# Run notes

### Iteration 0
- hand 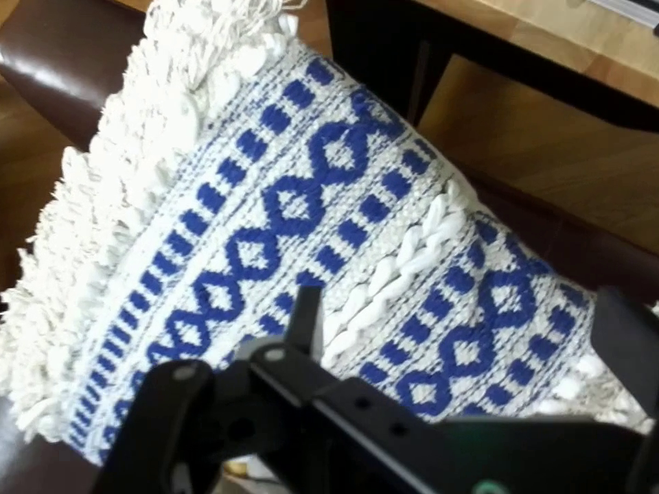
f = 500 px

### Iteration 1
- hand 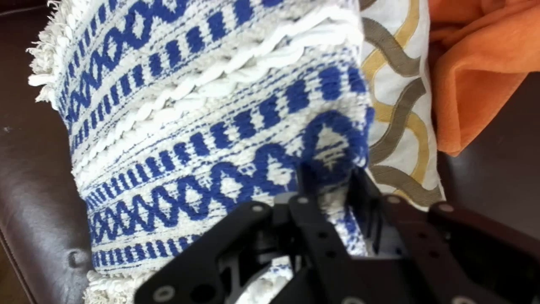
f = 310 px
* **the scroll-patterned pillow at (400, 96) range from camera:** 35.3 cm
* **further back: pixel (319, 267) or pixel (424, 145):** Pixel (424, 145)
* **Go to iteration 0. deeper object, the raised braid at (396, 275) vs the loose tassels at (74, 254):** The loose tassels
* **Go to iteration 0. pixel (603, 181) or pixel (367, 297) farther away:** Pixel (603, 181)
